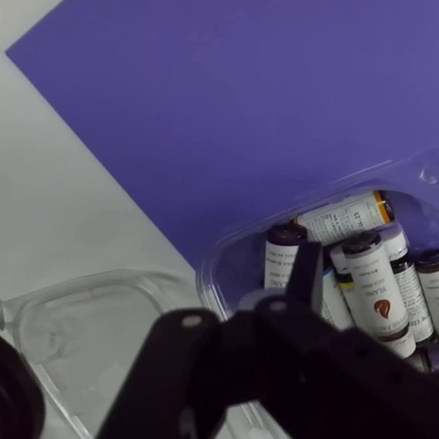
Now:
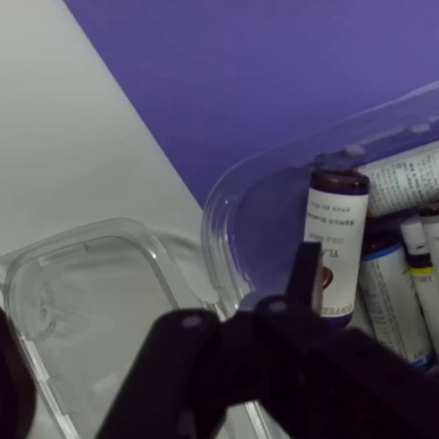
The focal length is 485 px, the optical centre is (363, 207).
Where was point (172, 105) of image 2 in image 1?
[147, 176]
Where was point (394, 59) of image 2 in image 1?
[316, 139]
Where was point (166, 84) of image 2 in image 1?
[141, 160]
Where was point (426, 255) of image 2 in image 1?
[349, 274]
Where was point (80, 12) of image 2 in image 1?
[62, 108]
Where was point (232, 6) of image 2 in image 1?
[190, 103]
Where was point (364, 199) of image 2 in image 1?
hidden
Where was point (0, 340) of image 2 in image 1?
[11, 367]
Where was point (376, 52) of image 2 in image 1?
[303, 134]
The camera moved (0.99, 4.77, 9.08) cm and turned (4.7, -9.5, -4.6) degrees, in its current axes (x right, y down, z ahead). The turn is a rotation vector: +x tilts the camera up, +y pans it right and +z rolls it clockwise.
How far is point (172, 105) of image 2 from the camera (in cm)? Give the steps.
Match in image 1: (147, 176)
Lens distortion: small
Corrected for the turn = (147, 176) rotated by (-4.7, 9.5, 4.6) degrees = (239, 203)
Disparity in y = 203 - 105 = 98 px
Pixels from centre = 203 - 207 = -4 px
Depth = (focal length × move down - pixels from centre × move ahead) / disparity = (485 × 4.77 - (-4) × 9.08) / 98 = (2313.45 - (-36.32)) / 98 = 2349.77 / 98 = 24.0 cm
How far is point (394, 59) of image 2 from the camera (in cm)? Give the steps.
Match in image 1: (316, 139)
Lens distortion: small
Corrected for the turn = (316, 139) rotated by (-4.7, 9.5, 4.6) degrees = (401, 179)
Disparity in y = 179 - 59 = 120 px
Pixels from centre = 179 - 207 = -28 px
Depth = (focal length × move down - pixels from centre × move ahead) / disparity = (485 × 4.77 - (-28) × 9.08) / 120 = (2313.45 - (-254.24)) / 120 = 2567.69 / 120 = 21.4 cm
